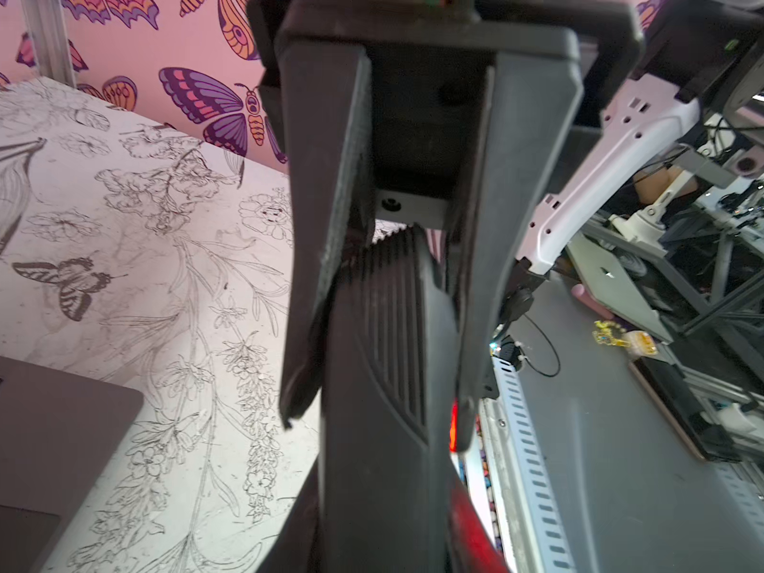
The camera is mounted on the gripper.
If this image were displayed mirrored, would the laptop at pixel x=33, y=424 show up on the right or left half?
Right.
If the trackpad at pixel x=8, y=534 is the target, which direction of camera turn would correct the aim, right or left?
Left.
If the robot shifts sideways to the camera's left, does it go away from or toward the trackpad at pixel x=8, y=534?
Toward.
